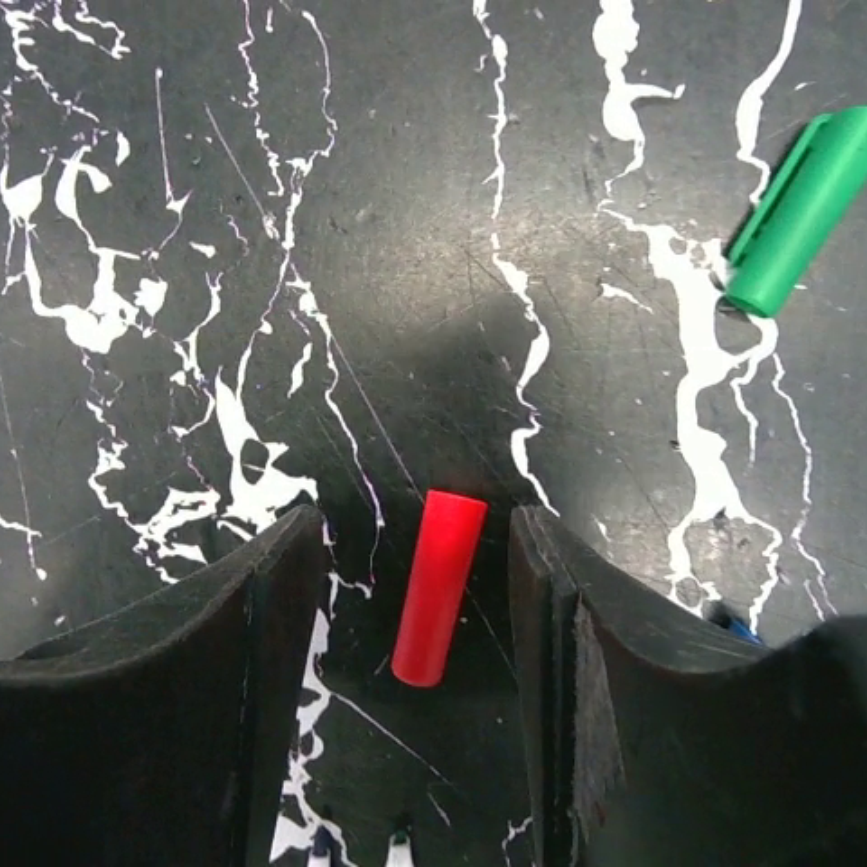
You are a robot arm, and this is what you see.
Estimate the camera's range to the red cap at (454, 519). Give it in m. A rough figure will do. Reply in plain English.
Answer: The z-distance from the camera to the red cap at (454, 519) is 0.14 metres.
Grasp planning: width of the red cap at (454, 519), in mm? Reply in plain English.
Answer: The breadth of the red cap at (454, 519) is about 11 millimetres.
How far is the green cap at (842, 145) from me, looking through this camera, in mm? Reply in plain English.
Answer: Along the camera's viewing axis, the green cap at (842, 145) is 130 millimetres out.
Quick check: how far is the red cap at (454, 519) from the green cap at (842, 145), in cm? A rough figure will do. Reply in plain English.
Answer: The vector from the red cap at (454, 519) to the green cap at (842, 145) has a length of 10 centimetres.
